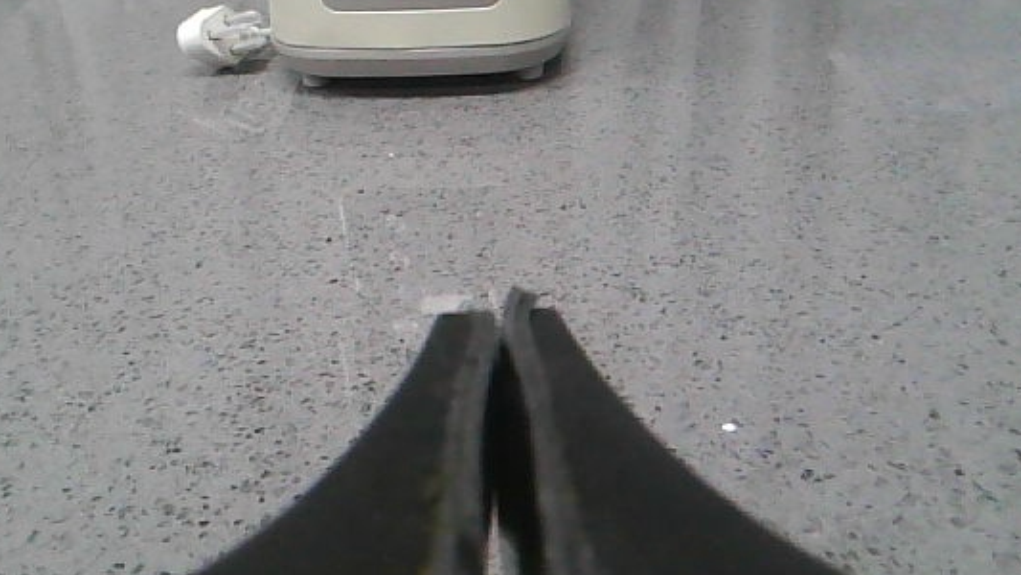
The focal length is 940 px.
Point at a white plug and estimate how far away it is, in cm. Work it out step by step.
Pixel: (219, 35)
Endpoints: (224, 6), (224, 68)
Size in pixels = 68 - 6 = 62 px
True size ≈ 3.3 cm
Distance = focal length × true size / size in pixels = 940 × 3.3 / 62 = 50.0 cm
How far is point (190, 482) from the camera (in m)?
0.219
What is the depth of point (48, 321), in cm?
28.4
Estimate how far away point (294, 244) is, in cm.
32.1
